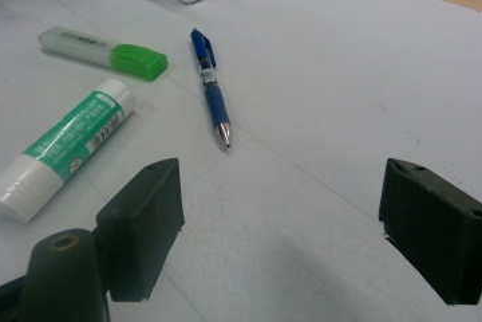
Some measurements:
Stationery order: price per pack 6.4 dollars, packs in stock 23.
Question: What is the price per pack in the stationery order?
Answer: 6.4 dollars

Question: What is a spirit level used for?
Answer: A spirit level is used to check whether a surface is level or upright.

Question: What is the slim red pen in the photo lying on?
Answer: The slim pen is blue, not red, and it is lying on a white surface.

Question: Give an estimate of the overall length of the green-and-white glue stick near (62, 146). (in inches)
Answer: 3.8

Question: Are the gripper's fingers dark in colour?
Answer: Yes, they're dark.

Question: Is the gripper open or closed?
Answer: It's open.

